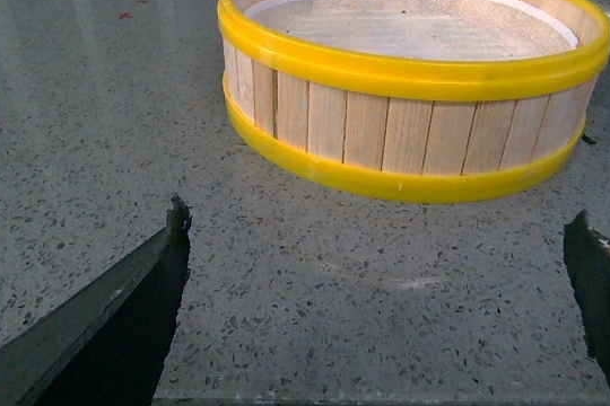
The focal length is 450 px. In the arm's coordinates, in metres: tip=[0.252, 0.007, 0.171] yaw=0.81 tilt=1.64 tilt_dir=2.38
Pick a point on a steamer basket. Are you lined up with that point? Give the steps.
Steamer basket: at (358, 122)
Going straight down, the gripper lands at: (357, 403)
Error right in the picture ≈ 0.003 m
Error up in the picture ≈ 0.090 m
Picture right, in the arm's axes = (cos(yaw), sin(yaw)) = (cos(0.81), sin(0.81)) = (0.689, 0.724)
Picture up, in the arm's axes = (-sin(yaw), cos(yaw)) = (-0.724, 0.689)
Move = error right · picture right + error up · picture up = 0.003 · (0.689, 0.724) + 0.090 · (-0.724, 0.689) = (-0.063, 0.064) m
Goal = tip + move = (0.252, 0.007) + (-0.063, 0.064) = (0.189, 0.071) m
Length of the move = √((-0.063)² + 0.064²) = 0.090 m
Lined up (within 0.02 m)? 0.090 ≥ 0.02, so no
